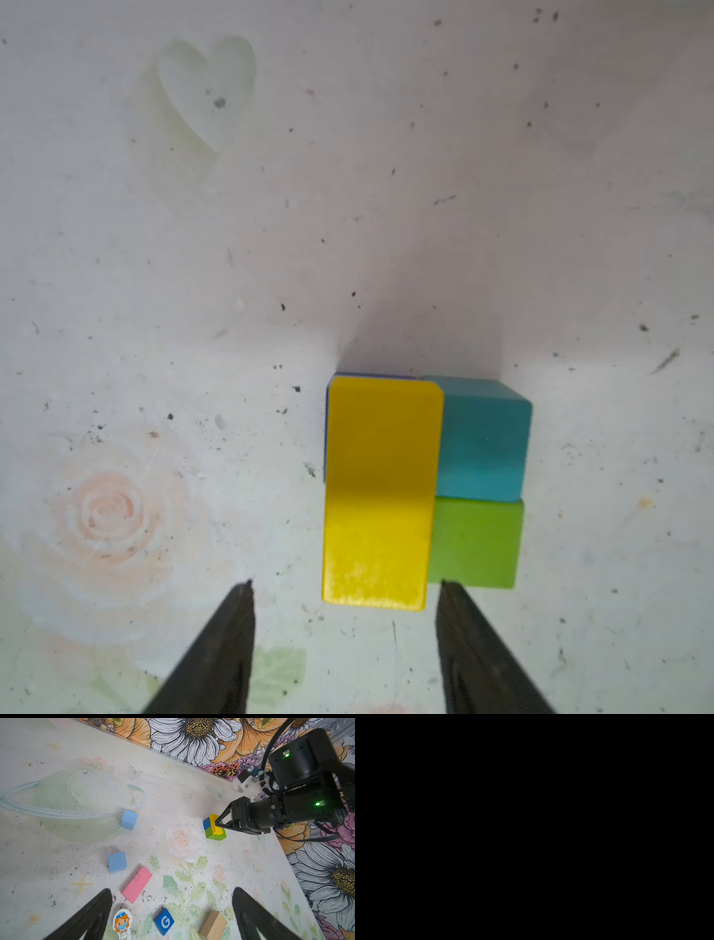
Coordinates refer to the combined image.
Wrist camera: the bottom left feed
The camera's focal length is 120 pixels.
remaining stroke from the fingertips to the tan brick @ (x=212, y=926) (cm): 8.5
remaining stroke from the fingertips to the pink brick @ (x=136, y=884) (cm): 11.1
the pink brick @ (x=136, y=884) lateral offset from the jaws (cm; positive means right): -7.0
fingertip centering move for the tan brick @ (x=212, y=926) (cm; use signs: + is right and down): [8.6, 21.0]
